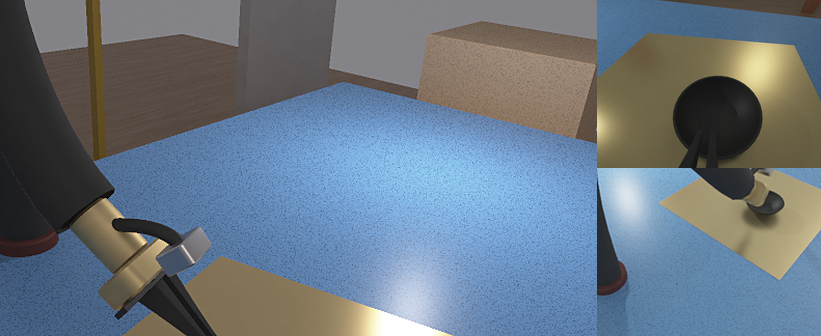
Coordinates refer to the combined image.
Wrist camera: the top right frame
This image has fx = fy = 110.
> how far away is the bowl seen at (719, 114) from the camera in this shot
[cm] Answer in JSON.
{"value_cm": 17.3}
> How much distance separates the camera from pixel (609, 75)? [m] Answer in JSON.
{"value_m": 0.250}
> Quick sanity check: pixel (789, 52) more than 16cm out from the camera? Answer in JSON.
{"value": true}
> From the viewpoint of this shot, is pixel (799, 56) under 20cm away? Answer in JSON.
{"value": false}
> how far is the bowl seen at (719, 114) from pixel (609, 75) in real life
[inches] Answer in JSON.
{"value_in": 9.6}
